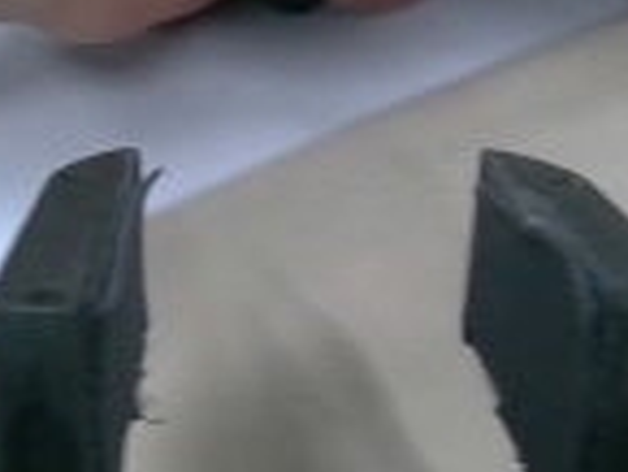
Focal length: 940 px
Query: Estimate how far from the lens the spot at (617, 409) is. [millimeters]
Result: That's 75 mm.
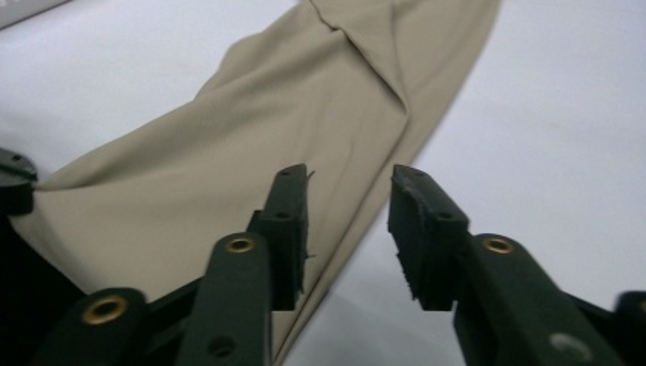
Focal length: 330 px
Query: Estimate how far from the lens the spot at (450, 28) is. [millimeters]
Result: That's 272 mm.
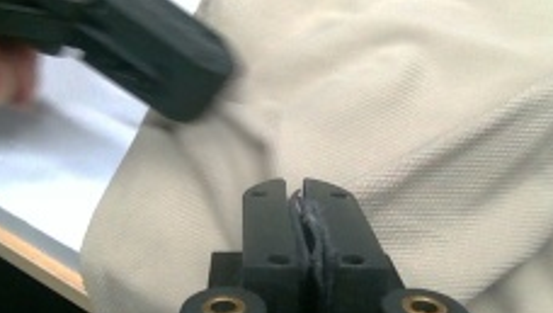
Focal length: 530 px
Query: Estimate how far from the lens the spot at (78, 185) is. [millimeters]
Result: That's 160 mm.
